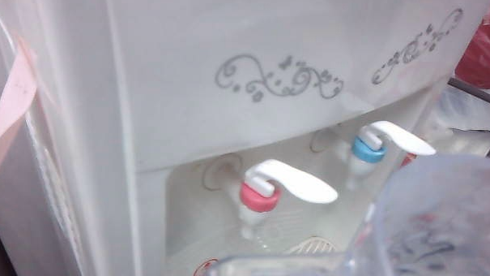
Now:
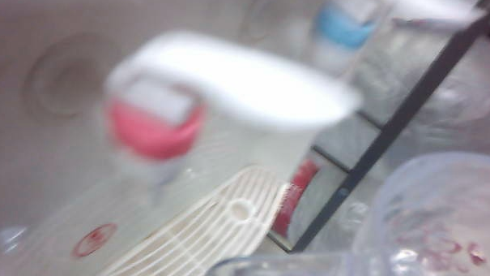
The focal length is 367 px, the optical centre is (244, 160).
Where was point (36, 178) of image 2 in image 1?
[192, 220]
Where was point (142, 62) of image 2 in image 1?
[257, 170]
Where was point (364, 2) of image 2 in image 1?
[375, 139]
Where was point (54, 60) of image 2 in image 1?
[215, 163]
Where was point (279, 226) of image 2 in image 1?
out of view
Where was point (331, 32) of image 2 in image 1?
[358, 153]
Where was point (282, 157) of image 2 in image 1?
[340, 233]
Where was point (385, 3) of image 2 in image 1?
[386, 141]
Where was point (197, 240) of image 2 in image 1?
out of view
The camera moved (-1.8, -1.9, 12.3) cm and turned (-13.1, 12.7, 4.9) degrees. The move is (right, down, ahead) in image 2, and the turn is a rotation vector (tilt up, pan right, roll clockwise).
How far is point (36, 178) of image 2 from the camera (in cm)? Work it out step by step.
Match in image 1: (192, 220)
Lens distortion: small
Without the rotation = (192, 220) rotated by (13.1, -12.7, -4.9) degrees = (108, 144)
Shift in x = 108 - 36 = 72 px
Pixels from centre = 108 - 244 = -136 px
Depth = (focal length * move right - pixels from centre * move ahead) / shift = (367 * (-1.8) - (-136) * 12.3) / 72 = (-660.6 - (-1672.8)) / 72 = 1012.2 / 72 = 14.1 cm
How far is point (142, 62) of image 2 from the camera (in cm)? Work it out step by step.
Match in image 1: (257, 170)
Lens distortion: small
Without the rotation = (257, 170) rotated by (13.1, -12.7, -4.9) degrees = (171, 87)
Shift in x = 171 - 142 = 29 px
Pixels from centre = 171 - 244 = -73 px
Depth = (focal length * move right - pixels from centre * move ahead) / shift = (367 * (-1.8) - (-73) * 12.3) / 29 = (-660.6 - (-897.9)) / 29 = 237.3 / 29 = 8.2 cm
